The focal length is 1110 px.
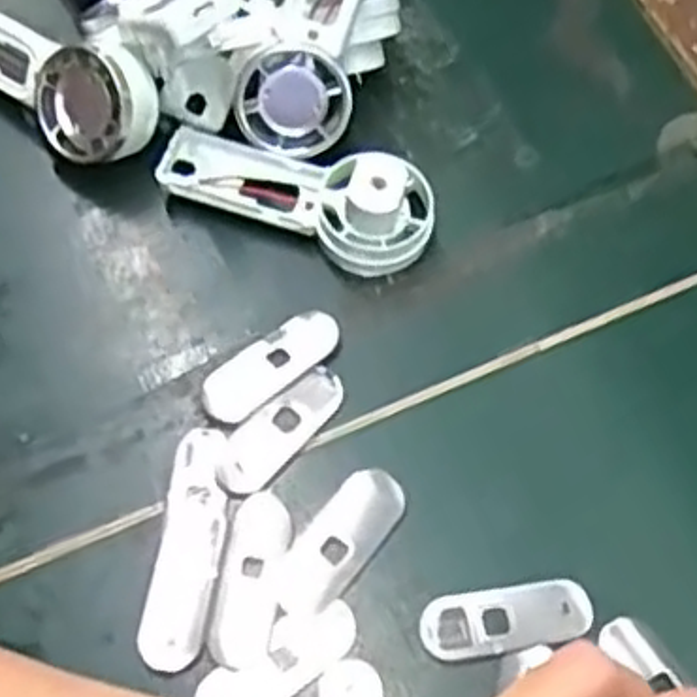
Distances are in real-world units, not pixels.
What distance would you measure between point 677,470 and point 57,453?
19.2 centimetres

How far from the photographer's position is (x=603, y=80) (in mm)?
415

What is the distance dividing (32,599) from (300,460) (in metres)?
0.087

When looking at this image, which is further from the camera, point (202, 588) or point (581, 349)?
point (581, 349)

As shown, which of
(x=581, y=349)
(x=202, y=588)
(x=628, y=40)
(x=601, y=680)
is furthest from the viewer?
(x=628, y=40)

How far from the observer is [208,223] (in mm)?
387

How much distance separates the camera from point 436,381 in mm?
363

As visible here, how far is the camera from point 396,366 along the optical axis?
365mm

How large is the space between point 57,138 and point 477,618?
0.213 meters

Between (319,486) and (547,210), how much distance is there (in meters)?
0.131

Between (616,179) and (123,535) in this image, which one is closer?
(123,535)

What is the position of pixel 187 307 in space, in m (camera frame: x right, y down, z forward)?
(-0.053, -0.014, 0.371)

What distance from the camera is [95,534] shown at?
33.7 centimetres

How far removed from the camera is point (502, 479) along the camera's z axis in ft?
1.138

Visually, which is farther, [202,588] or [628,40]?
[628,40]

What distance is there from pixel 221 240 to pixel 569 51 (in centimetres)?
15.4

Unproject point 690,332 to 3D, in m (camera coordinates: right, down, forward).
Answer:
(0.114, -0.005, 0.367)

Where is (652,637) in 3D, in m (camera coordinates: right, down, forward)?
(0.089, 0.084, 0.325)

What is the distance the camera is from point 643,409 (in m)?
0.353

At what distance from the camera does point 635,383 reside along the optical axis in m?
0.357

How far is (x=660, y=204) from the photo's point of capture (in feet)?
1.295

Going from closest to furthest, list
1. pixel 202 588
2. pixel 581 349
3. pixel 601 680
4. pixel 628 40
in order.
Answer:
pixel 601 680 → pixel 202 588 → pixel 581 349 → pixel 628 40

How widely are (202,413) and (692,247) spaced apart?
0.586 ft
